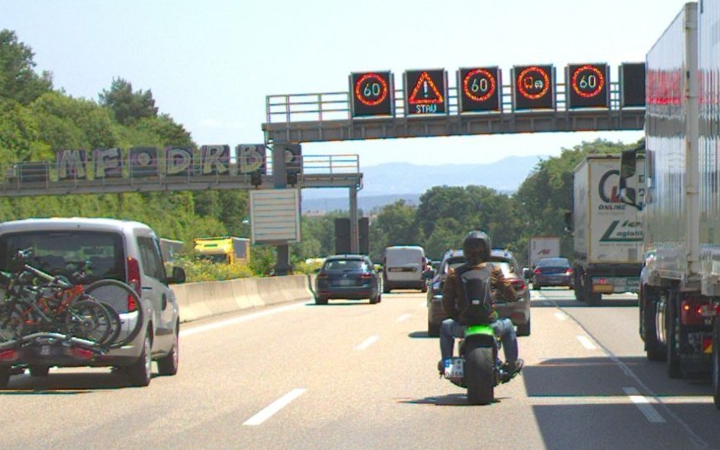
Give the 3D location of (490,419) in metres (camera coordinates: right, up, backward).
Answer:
(1.14, -1.69, -24.64)

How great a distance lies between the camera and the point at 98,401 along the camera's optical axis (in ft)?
89.3

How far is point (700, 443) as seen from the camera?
21297 mm

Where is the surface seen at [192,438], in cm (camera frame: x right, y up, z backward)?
(-131, -166, -2222)

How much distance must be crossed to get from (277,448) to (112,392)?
792 cm

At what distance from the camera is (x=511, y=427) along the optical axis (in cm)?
2343

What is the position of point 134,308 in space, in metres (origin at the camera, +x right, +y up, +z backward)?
(-2.34, -0.87, -29.48)

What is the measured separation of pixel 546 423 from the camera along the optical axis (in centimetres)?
2417

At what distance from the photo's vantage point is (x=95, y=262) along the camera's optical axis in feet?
95.1

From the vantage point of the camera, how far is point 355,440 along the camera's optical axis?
22.1 metres

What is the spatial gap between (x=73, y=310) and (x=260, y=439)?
23.8 feet

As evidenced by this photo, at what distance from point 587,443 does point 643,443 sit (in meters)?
0.43

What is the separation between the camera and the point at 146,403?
27.4 m

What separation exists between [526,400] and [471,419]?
266 centimetres

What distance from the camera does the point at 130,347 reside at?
95.6ft

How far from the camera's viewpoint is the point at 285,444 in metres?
21.3
